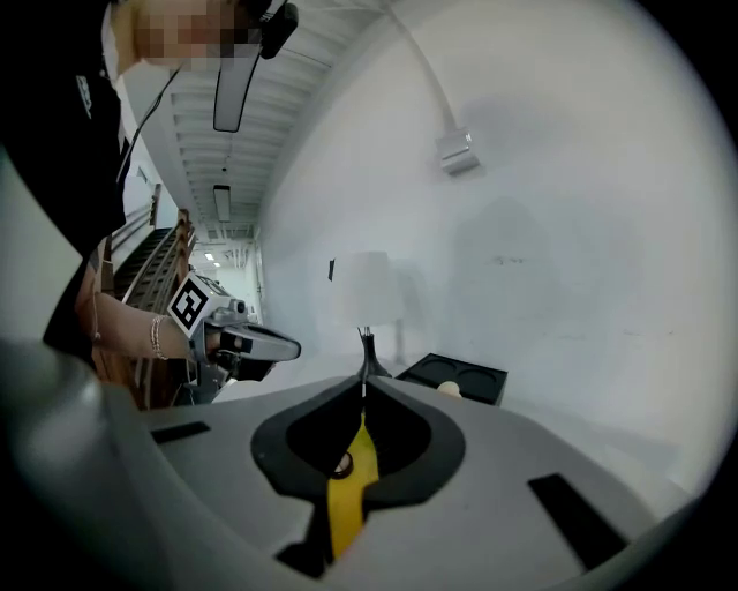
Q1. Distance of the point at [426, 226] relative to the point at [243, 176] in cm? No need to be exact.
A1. My estimate is 288 centimeters.

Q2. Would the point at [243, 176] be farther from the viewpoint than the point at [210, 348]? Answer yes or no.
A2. yes

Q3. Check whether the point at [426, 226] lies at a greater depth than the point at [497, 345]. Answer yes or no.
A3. yes

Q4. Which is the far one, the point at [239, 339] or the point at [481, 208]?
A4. The point at [481, 208] is further away.

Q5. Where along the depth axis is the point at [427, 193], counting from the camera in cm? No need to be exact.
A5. I'd estimate 42 centimeters.

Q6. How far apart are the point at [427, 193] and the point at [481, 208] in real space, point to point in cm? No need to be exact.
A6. Best guess: 16 centimeters.

